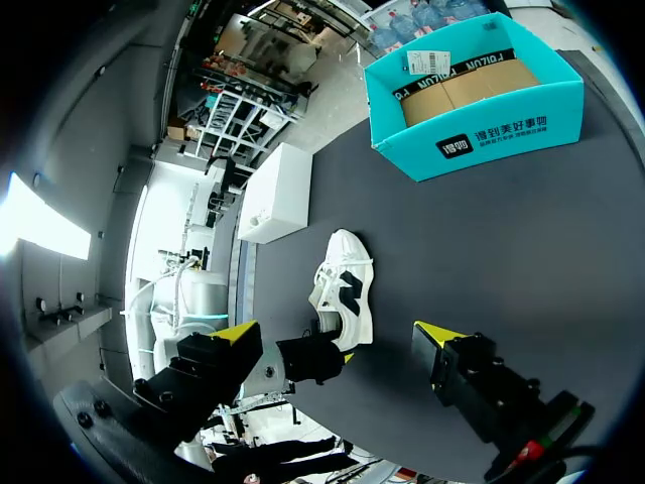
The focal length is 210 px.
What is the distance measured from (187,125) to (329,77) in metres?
2.672

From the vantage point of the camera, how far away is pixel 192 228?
323.1cm

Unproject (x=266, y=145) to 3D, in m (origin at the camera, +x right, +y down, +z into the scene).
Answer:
(-1.521, -2.197, 3.977)

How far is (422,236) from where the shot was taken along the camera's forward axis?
1.321 ft

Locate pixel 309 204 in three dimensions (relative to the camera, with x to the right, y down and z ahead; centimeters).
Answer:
(-9.8, -15.7, 73.6)

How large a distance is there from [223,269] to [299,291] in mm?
1323

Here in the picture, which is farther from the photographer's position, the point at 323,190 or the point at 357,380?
the point at 323,190

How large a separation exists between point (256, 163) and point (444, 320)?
4.763m

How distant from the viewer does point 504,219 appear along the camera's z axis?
28.0 centimetres

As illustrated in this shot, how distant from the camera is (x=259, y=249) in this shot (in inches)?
40.66

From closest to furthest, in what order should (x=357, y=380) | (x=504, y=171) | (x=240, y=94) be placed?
(x=504, y=171), (x=357, y=380), (x=240, y=94)

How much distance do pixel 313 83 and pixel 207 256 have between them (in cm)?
373.1

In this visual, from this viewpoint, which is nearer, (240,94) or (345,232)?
(345,232)

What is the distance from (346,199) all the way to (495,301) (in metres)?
0.463

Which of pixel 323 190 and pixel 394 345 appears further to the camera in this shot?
pixel 323 190

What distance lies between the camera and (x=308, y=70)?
3423 mm

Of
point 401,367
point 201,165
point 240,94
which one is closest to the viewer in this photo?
point 401,367

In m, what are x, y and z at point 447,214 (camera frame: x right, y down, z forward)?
(0.214, -0.066, 0.367)

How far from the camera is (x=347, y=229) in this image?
57.4cm

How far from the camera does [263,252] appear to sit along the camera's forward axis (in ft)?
3.239

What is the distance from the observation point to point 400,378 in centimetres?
37.4

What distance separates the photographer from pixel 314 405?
0.550 meters

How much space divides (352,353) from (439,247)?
29.9 centimetres
